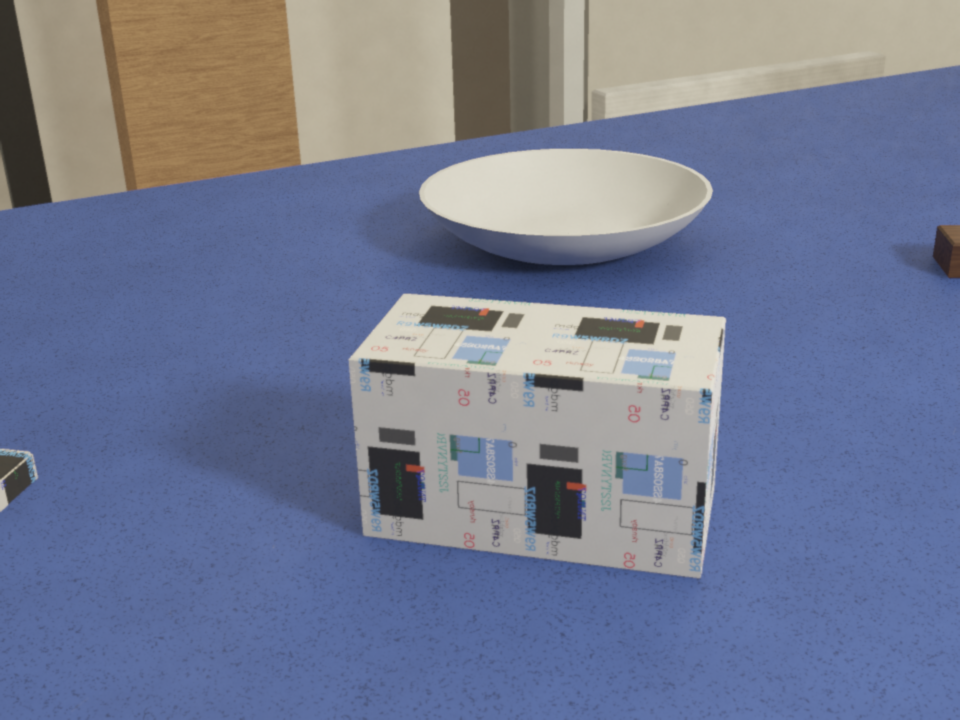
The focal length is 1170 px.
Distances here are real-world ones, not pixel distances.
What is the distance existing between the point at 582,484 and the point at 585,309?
7.4 cm

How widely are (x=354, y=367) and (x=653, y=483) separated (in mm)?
114

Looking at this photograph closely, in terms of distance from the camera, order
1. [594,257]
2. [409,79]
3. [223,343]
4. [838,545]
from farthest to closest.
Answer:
[409,79] → [594,257] → [223,343] → [838,545]

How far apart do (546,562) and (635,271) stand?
0.303 metres

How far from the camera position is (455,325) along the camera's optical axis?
441 mm

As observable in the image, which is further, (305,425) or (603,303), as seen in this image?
(603,303)

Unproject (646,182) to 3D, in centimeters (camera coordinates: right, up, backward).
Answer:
(11.2, 11.9, -78.5)

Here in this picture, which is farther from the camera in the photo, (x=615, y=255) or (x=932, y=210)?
(x=932, y=210)

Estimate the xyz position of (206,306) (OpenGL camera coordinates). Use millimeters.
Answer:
(-156, 31, -667)

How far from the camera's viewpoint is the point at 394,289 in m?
0.682

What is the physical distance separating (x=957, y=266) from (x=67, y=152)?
2924 millimetres

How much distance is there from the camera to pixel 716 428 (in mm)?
447

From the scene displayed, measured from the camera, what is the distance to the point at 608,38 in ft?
11.773

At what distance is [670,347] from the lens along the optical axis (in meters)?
0.418

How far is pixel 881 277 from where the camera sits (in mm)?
678

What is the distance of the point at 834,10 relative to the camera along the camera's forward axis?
3818mm

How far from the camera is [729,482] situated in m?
0.479

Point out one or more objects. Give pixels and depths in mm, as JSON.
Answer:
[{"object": "bowl", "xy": [565, 203], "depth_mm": 797}]
